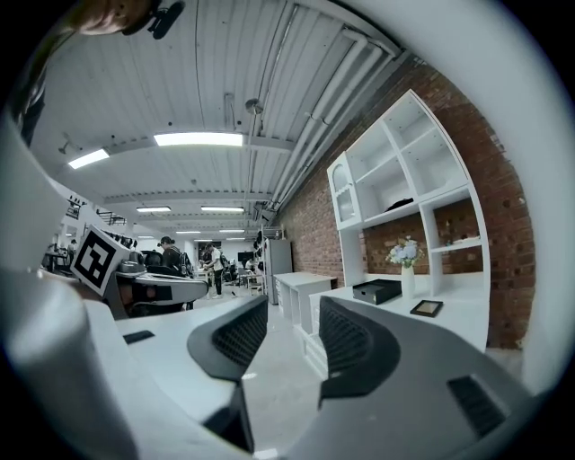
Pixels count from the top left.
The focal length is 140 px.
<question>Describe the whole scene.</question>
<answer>Two dark, textured gripper fingers point into a large room with a pale ceiling, exposed pipes and bright rectangular lights. On the right, a white hutch with open shelves holds a vase of flowers, a dark tray and a small frame. On the left, a cushion with a black and white pattern sits in front of a busy background with people and equipment.</answer>
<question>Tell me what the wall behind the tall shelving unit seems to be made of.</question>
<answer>Brick</answer>
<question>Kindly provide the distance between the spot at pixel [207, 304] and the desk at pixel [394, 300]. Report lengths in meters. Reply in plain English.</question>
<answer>I get 3.54 meters.</answer>
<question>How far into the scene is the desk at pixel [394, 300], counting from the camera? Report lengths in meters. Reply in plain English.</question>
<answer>I'd estimate 0.58 meters.</answer>
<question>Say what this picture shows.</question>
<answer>A wide-angle view past two dark gripper fingers into a large indoor workspace, with white furniture along the right-hand wall and people in the background.</answer>
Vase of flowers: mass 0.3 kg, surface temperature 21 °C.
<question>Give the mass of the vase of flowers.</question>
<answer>0.3 kg</answer>
